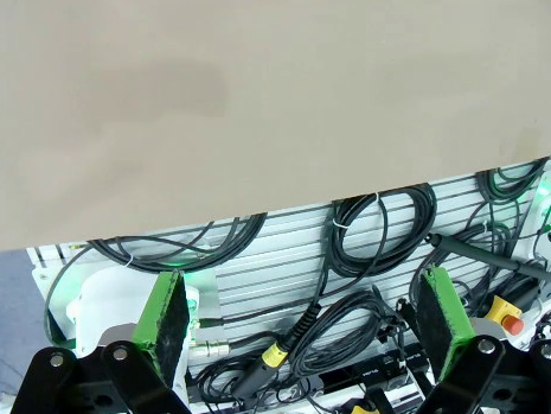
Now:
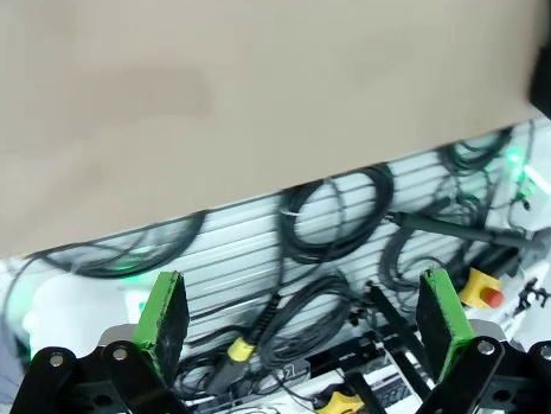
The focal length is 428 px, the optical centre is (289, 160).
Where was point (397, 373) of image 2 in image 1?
[417, 392]
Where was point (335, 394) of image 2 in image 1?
[356, 408]
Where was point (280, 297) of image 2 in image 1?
[320, 307]
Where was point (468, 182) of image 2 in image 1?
[501, 210]
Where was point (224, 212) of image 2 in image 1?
[279, 220]
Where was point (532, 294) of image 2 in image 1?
[548, 327]
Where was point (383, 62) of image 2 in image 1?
[452, 90]
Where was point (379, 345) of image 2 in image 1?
[402, 364]
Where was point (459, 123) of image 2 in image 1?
[507, 151]
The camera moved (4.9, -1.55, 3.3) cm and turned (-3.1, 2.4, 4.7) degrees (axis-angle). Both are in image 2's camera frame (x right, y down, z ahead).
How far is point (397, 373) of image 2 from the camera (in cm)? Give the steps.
Same point in image 1: (417, 392)
Lens distortion: too large to triangulate
Depth by eye ~ 80.8 cm
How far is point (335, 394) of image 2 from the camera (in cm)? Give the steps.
Same point in image 1: (356, 408)
Lens distortion: too large to triangulate
Depth by eye ~ 75.3 cm
